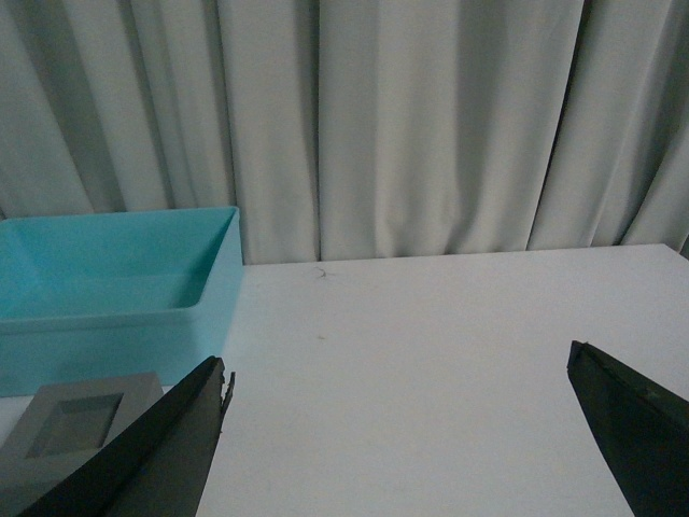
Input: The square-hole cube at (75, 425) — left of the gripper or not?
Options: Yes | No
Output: Yes
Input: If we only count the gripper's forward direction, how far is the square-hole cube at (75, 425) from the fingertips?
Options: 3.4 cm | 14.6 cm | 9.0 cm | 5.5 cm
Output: 14.6 cm
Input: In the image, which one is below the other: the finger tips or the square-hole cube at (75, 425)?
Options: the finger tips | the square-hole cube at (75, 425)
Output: the square-hole cube at (75, 425)
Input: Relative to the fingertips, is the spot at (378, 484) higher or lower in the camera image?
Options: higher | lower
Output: lower
